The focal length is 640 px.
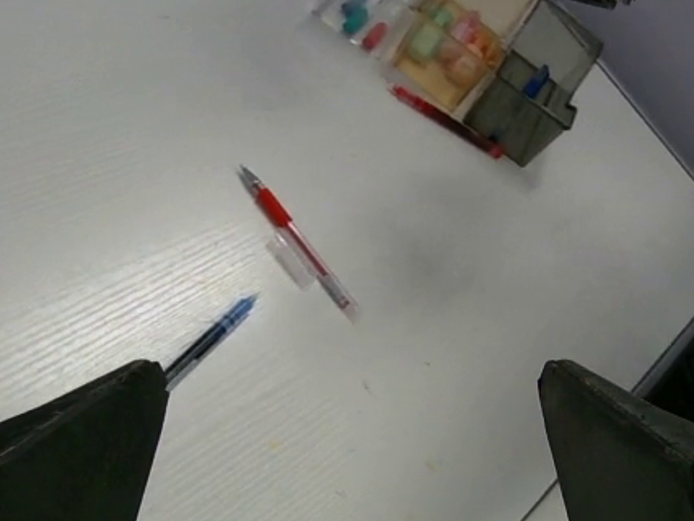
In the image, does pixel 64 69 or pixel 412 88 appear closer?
pixel 64 69

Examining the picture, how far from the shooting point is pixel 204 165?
0.453m

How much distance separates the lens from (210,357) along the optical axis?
386 mm

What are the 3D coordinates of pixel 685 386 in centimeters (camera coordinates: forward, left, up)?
(52.4, -28.9, -10.8)

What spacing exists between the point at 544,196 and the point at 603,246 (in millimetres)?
74

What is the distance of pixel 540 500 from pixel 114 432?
1.250ft

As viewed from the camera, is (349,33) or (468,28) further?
(468,28)

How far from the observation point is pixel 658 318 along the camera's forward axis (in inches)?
22.57

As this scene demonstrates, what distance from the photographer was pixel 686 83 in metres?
0.732

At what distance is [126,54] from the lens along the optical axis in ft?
1.547

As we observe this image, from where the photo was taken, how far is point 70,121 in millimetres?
427

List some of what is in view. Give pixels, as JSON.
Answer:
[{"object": "containers", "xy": [479, 41]}]

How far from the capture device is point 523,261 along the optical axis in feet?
1.758

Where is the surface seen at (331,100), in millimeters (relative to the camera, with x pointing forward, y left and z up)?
(534, 12, 131)

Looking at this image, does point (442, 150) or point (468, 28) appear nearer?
point (442, 150)

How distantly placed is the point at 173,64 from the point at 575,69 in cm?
39.8

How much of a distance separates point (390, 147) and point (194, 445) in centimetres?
29.3

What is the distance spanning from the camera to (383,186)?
51.2 cm
